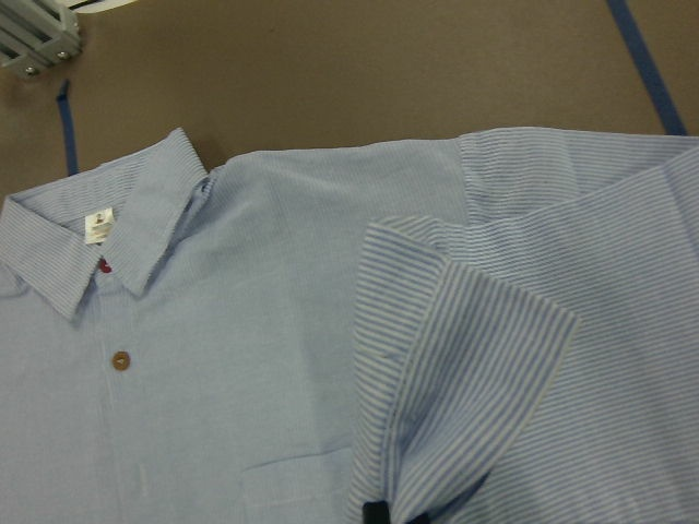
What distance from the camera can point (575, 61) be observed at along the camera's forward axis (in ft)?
1.00

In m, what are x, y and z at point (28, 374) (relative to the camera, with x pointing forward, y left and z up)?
(0.369, 0.236, -0.084)

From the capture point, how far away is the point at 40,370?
366 mm

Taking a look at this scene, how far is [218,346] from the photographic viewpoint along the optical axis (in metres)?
0.33

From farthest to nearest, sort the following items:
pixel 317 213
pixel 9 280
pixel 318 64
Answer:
pixel 9 280, pixel 318 64, pixel 317 213

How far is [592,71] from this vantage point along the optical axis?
30.0 cm

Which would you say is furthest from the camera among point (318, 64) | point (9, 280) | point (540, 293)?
point (9, 280)

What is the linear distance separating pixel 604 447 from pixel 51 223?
1.322 feet

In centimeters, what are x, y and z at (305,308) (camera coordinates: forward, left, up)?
(31.9, 2.9, -3.0)

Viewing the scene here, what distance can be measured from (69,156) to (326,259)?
0.24 m

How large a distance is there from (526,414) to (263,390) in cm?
19.4

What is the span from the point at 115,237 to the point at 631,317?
33.9 centimetres

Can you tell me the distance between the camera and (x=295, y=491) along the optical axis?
0.29m

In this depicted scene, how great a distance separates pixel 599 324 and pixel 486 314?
13.8 centimetres

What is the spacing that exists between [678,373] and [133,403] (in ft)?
1.07

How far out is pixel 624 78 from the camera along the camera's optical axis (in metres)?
0.29

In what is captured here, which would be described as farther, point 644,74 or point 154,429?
point 154,429

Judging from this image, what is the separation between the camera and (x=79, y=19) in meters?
0.42

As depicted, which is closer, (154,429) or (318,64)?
(154,429)

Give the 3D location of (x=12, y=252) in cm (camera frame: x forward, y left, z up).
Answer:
(39.6, 26.6, 0.6)

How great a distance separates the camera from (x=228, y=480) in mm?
310

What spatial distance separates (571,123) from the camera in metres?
0.30

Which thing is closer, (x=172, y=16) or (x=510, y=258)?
(x=510, y=258)
